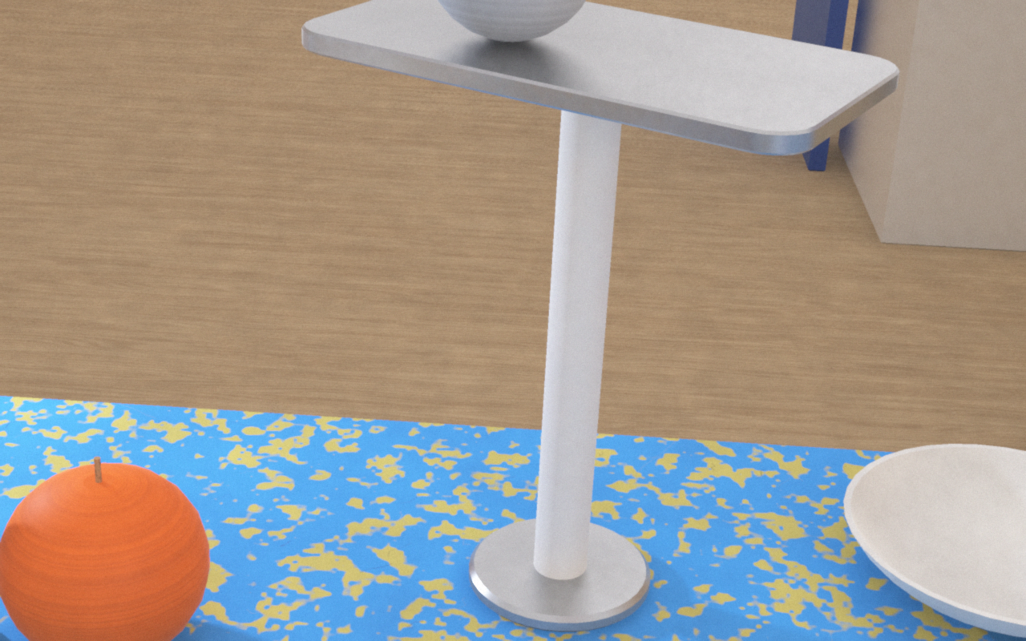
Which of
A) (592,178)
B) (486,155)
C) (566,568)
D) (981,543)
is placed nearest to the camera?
(592,178)

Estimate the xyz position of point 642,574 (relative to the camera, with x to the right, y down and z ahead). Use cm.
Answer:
(5.5, 10.8, 66.5)

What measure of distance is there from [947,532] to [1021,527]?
36 mm

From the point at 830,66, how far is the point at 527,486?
0.270 meters

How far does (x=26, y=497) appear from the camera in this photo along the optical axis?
59.5 cm

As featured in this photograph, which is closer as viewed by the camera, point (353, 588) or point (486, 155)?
point (353, 588)

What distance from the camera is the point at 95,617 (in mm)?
569

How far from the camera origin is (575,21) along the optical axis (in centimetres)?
60.2

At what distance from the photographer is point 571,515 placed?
0.646 meters

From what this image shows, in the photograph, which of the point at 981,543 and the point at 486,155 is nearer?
the point at 981,543

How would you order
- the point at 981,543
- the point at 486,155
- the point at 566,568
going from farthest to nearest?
the point at 486,155 > the point at 981,543 > the point at 566,568

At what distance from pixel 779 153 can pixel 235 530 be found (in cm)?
32.5

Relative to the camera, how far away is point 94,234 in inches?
111.83

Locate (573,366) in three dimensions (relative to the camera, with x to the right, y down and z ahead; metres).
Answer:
(0.024, 0.018, 0.616)

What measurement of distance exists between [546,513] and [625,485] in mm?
105

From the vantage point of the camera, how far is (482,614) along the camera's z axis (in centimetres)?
64.8

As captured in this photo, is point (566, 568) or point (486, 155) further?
point (486, 155)

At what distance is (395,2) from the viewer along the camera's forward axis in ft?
2.017

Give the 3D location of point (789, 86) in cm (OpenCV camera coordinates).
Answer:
(9.4, -8.0, 53.5)

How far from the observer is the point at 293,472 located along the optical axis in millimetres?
743

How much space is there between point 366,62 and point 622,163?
278.5 cm

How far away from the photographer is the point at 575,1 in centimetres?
55.0

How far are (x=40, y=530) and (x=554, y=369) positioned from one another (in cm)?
20.3
